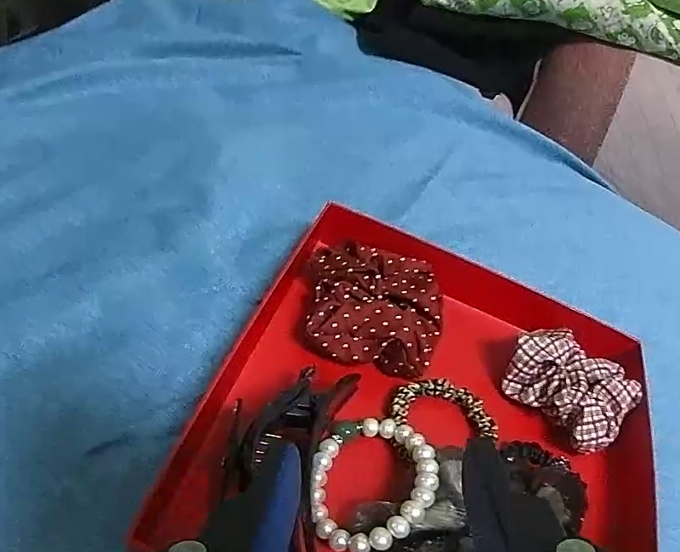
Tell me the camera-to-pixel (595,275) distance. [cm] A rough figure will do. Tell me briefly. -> 42 cm from the camera.
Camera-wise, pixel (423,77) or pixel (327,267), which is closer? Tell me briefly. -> Pixel (327,267), by the look of it.
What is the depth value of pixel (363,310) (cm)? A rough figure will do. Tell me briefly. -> It's roughly 27 cm from the lens.
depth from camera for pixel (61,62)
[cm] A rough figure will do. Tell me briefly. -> About 44 cm from the camera.
